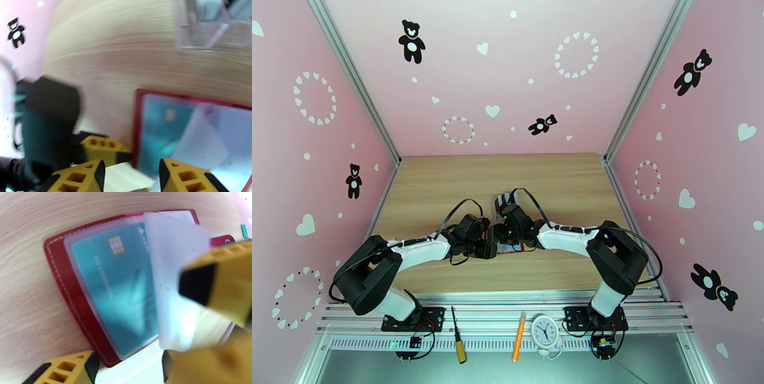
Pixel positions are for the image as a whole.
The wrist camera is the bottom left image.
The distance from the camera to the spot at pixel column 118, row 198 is 8 cm.
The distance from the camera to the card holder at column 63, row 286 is 7 cm.
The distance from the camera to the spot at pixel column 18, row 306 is 6 cm.
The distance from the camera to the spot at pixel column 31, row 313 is 7 cm.
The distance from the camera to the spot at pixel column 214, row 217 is 16 cm.
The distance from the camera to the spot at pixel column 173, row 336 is 10 cm.
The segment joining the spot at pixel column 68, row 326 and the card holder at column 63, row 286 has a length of 3 cm.
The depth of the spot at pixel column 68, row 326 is 8 cm.
